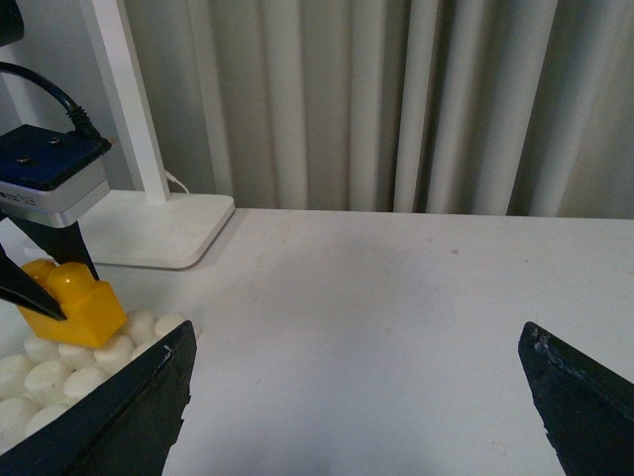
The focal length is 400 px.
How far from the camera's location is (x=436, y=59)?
459 mm

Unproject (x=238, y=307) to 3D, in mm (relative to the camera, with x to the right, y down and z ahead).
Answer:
(-74, 60, 367)

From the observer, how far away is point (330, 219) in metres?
0.519

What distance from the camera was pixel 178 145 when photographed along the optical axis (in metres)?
0.579

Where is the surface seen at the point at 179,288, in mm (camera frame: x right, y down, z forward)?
(-138, 45, 394)

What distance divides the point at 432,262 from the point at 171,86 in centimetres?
41.5

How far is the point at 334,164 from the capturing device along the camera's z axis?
0.562 m

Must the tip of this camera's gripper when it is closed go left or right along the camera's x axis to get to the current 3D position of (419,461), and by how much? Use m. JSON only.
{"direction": "right", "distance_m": 0.055}

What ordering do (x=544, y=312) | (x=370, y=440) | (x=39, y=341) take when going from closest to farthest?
(x=370, y=440) < (x=39, y=341) < (x=544, y=312)

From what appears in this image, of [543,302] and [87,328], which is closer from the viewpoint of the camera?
[87,328]

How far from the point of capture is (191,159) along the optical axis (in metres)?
0.587

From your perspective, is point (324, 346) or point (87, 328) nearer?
point (87, 328)

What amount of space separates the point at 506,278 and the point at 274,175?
13.46 inches

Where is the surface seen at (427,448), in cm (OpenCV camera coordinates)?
(6.9, 12.9, 24.6)

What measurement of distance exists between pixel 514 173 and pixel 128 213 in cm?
49.0

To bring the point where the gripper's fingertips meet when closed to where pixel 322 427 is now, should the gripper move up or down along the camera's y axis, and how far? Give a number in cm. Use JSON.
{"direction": "down", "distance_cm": 10.0}

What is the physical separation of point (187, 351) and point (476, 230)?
454 mm

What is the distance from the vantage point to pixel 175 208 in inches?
20.03

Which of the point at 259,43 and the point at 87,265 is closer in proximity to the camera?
the point at 87,265

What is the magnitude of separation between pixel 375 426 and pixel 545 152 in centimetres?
40.9

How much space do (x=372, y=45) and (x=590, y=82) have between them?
242 mm

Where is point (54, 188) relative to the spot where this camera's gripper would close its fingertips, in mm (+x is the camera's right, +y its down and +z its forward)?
(-139, -49, 94)

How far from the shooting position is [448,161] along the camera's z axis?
49.9 cm

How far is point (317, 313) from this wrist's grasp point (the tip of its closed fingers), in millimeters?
262

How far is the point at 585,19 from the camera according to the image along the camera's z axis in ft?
1.347

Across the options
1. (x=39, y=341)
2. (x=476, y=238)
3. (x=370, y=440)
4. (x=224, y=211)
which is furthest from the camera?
(x=224, y=211)

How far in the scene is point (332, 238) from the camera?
0.474 m
